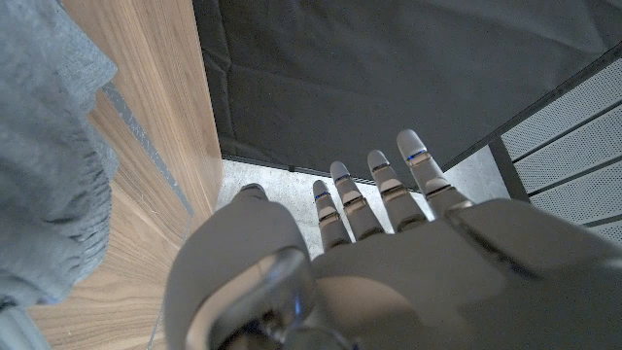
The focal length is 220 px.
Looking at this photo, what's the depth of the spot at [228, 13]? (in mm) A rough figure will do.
approximately 396mm
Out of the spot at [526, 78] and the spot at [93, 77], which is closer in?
the spot at [93, 77]
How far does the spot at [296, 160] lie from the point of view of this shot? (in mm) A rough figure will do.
approximately 775mm
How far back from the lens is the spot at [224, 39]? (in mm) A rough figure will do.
approximately 434mm
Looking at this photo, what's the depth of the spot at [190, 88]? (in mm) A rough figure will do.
approximately 450mm
